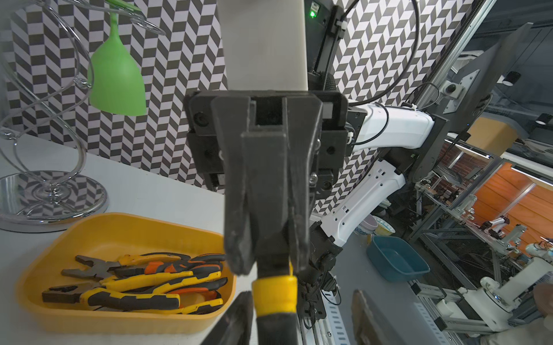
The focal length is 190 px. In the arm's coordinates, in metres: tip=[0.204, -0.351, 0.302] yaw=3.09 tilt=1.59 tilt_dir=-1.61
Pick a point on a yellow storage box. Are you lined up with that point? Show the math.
Yellow storage box: pixel (120, 227)
Spot straight below the gripper: below the image
Error right in the image ≈ -0.235 m
Error up in the image ≈ 0.221 m
Image right, in the arm's axes = (cos(yaw), sin(yaw)) = (cos(3.09), sin(3.09)) = (-0.999, 0.052)
Image up, in the arm's axes = (-sin(yaw), cos(yaw)) = (-0.052, -0.999)
Move = error right × image right + error up × image up = -0.235 × (-0.999, 0.052) + 0.221 × (-0.052, -0.999) = (0.223, -0.233) m
Goal = tip + move = (0.204, -0.351) + (0.223, -0.233) = (0.427, -0.584) m
Length of the move = √(0.223² + (-0.233)²) = 0.323 m
Lined up (within 0.02 m)? 0.323 ≥ 0.02, so no
